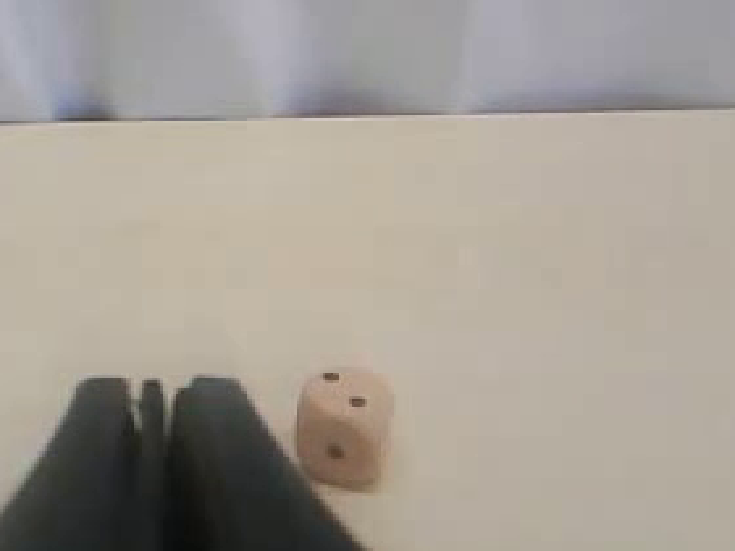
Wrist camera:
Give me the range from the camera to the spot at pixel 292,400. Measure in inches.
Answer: About 19.0in from the camera.
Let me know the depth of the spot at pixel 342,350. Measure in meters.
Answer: Somewhere near 0.513m.
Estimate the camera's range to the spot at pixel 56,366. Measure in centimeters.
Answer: Around 49.1cm.
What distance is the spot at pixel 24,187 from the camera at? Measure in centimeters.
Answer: About 61.2cm from the camera.
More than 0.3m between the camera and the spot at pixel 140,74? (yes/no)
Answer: yes
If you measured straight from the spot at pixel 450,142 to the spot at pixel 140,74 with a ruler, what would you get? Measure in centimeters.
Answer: roughly 16.6cm
